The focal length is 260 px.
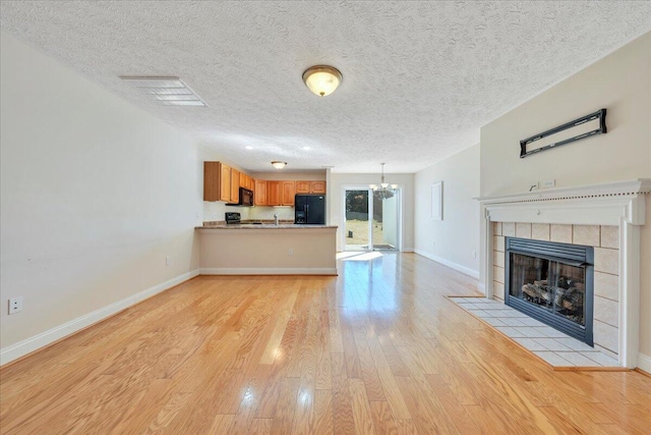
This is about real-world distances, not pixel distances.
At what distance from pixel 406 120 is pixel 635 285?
272 cm

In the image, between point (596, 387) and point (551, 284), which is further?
point (551, 284)

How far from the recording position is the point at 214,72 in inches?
93.9

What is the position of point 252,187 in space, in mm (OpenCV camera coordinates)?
(-2013, -816, 7188)

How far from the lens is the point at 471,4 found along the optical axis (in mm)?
1615

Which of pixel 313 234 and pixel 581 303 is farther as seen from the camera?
pixel 313 234

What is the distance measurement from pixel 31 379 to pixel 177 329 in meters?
0.93

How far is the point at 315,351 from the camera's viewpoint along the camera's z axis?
2074mm

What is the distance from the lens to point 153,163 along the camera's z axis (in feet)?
11.4

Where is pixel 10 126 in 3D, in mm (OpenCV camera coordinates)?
(-2339, -673, 1930)

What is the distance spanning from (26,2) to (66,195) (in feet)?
4.67

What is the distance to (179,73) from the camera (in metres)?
2.40

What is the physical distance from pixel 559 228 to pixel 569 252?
9.3 inches

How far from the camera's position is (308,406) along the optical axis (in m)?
1.48

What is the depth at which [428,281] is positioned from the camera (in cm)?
437

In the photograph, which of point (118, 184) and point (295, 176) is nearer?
point (118, 184)

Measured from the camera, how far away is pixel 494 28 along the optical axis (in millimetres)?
1812

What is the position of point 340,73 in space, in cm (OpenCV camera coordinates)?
(13, -130, 236)

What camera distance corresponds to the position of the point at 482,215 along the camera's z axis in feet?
12.3

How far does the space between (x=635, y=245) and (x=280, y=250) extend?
4.35m

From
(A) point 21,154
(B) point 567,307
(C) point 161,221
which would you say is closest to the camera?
(A) point 21,154

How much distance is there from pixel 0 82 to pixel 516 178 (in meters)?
4.81

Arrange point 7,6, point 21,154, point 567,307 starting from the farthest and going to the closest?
point 567,307 > point 21,154 > point 7,6
